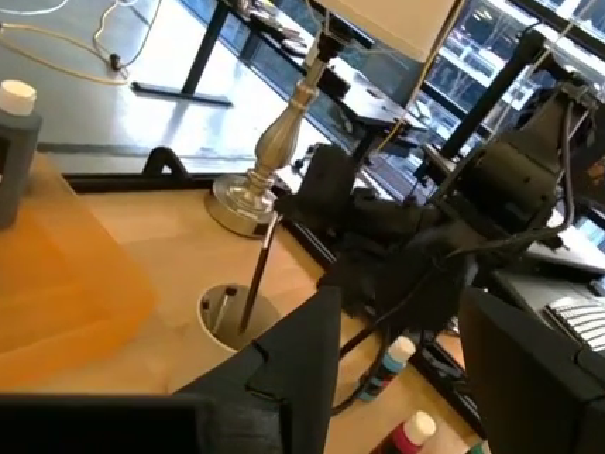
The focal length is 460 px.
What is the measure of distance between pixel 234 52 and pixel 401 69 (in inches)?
70.43

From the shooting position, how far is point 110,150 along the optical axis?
234.1 centimetres

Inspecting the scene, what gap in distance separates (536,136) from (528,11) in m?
3.63

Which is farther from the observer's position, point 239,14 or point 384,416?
point 239,14

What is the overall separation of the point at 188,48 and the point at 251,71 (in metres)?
0.58

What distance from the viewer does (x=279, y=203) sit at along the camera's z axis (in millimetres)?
465

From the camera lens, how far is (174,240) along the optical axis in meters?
0.66

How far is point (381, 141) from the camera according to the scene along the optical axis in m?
2.36

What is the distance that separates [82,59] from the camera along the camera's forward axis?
292.1 centimetres

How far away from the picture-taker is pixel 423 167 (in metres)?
1.32

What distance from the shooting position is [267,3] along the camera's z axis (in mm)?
2832

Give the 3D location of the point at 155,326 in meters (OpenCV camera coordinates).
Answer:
(-0.161, 0.111, 0.530)

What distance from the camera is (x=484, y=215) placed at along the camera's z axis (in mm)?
343

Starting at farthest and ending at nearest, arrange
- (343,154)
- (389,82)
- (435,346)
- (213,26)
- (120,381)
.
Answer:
(389,82) → (213,26) → (435,346) → (120,381) → (343,154)

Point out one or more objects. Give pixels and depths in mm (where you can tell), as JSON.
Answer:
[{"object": "small round cup", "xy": [223, 312], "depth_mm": 454}, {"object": "thin dark paintbrush", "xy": [263, 258]}]

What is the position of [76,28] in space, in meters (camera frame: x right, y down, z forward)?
(-1.481, -1.316, 3.203)

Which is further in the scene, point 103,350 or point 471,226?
point 103,350

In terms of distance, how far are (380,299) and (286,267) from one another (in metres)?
0.42
